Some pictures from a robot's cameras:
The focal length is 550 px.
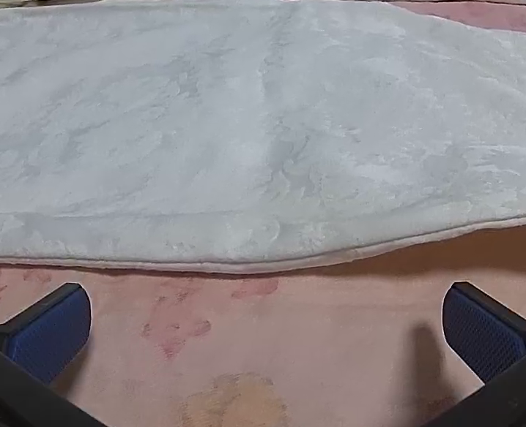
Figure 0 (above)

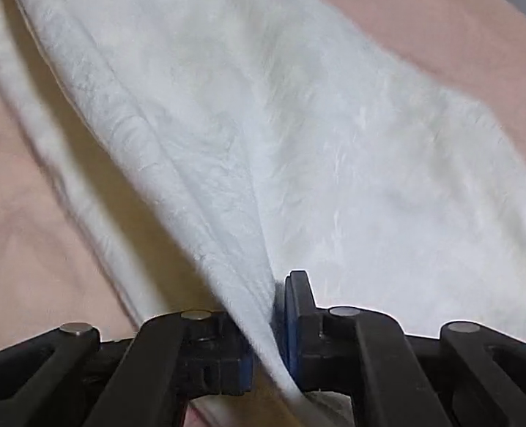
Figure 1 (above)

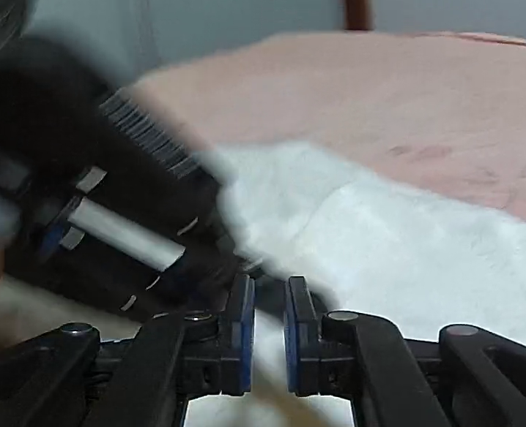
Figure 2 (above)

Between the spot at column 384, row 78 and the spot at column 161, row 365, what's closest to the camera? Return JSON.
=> {"estimate": "spot at column 161, row 365"}
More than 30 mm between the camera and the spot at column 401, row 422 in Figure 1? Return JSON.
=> {"estimate": true}
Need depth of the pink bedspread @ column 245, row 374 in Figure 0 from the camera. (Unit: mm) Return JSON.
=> {"estimate_mm": 166}
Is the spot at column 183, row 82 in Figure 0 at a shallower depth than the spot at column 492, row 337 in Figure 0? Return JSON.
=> {"estimate": false}
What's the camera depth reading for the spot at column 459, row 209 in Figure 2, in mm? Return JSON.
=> {"estimate_mm": 308}
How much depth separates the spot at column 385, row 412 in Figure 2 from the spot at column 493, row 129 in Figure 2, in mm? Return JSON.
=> {"estimate_mm": 404}
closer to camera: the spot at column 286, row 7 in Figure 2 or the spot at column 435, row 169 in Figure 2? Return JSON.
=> {"estimate": "spot at column 435, row 169 in Figure 2"}
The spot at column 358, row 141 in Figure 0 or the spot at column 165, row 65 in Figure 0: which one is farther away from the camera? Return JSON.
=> {"estimate": "spot at column 165, row 65 in Figure 0"}
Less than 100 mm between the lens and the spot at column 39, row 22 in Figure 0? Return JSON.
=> {"estimate": false}
